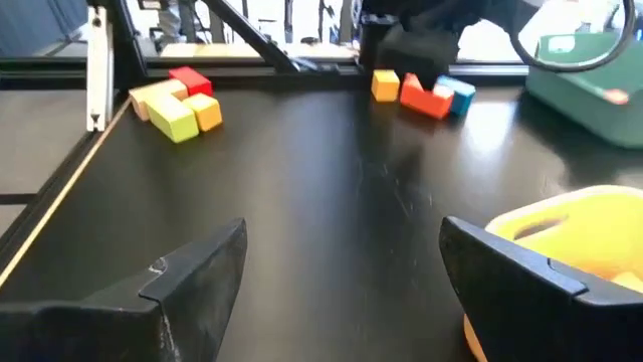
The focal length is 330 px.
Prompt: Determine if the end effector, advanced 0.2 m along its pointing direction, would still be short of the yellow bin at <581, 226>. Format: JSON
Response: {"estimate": false}

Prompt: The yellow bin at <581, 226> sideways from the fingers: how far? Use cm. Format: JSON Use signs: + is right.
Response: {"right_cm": 16.4}

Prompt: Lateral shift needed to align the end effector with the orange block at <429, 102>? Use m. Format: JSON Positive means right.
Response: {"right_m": 0.135}

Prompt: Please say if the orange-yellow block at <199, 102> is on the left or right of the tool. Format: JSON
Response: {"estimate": "left"}

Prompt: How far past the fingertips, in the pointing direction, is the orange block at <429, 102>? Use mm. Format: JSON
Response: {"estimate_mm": 352}

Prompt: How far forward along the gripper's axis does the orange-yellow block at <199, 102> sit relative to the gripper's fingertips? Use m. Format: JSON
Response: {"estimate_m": 0.299}

